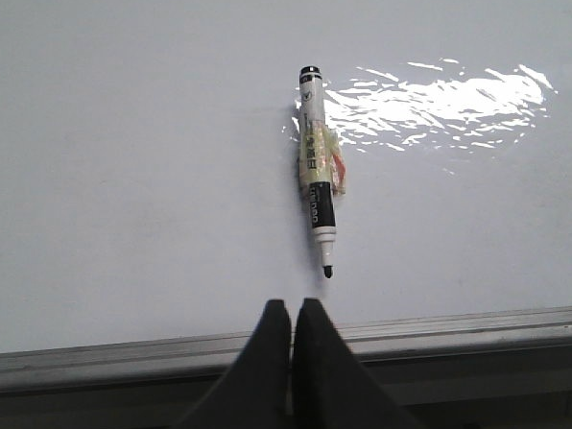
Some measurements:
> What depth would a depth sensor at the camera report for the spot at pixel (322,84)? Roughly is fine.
Around 33 cm.
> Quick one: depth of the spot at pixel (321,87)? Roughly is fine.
Around 31 cm.
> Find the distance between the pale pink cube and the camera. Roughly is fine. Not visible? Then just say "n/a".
n/a
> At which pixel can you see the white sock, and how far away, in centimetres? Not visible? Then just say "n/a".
n/a
